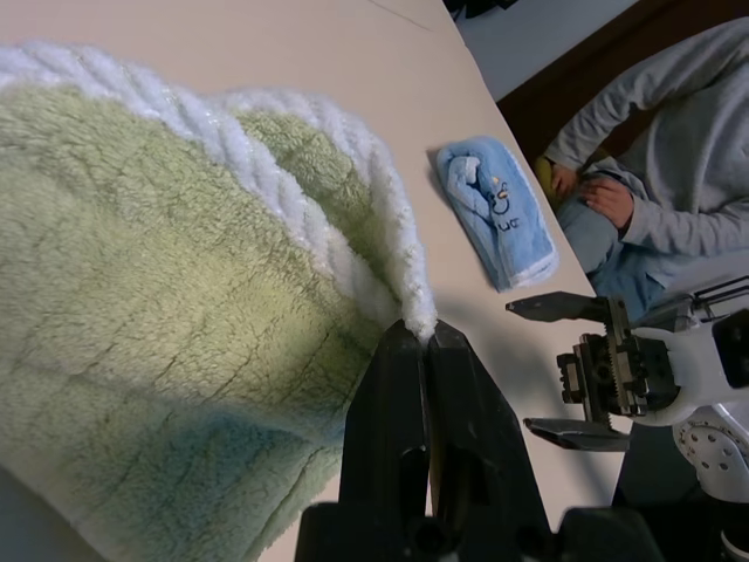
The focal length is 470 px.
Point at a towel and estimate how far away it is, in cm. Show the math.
Pixel: (493, 199)
Edges: (463, 141), (537, 282)
Size in pixels = sqrt((537 - 463)^2 + (282 - 141)^2) = 159 px
True size: about 14.7 cm
Distance = focal length * true size / size in pixels = 470 * 14.7 / 159 = 43.5 cm
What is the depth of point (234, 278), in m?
0.167
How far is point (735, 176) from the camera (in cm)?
88.4
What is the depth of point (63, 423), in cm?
15.3
